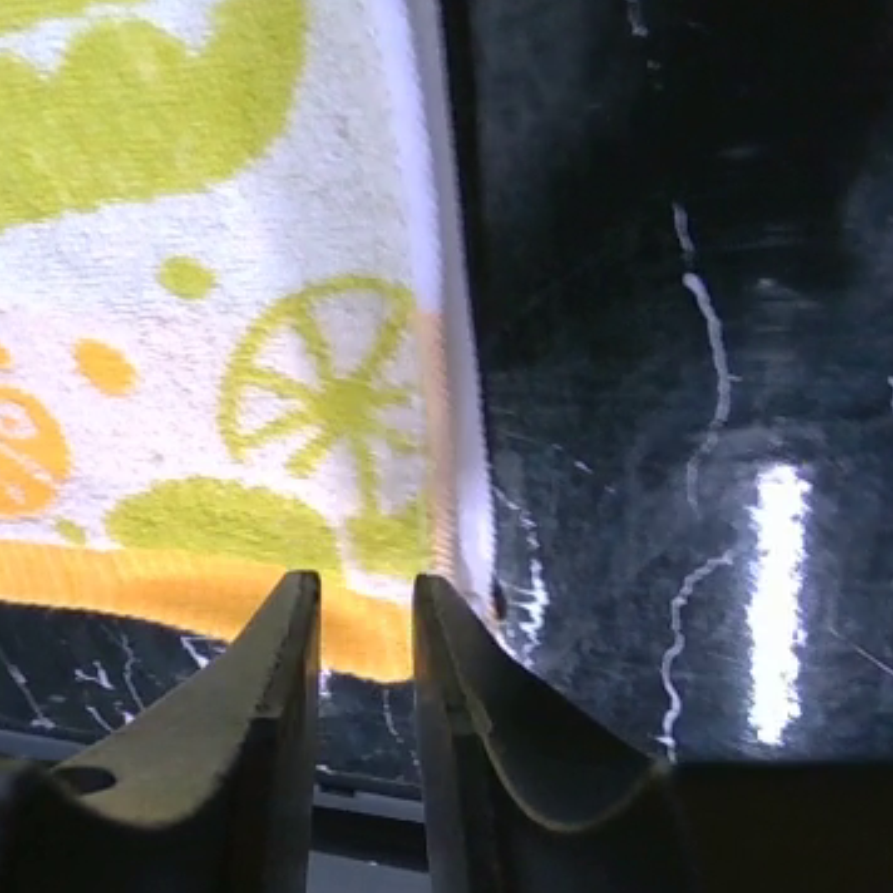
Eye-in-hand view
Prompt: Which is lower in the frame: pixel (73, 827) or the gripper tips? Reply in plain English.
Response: In the frame, pixel (73, 827) appears lower than the gripper tips.

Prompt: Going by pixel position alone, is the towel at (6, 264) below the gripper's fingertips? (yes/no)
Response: No.

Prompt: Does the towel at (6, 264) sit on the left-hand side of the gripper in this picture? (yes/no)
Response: Yes

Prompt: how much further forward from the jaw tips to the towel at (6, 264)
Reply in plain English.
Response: In the pointing direction, the distance still to close between the jaws and the towel at (6, 264) is 4.8 centimeters.

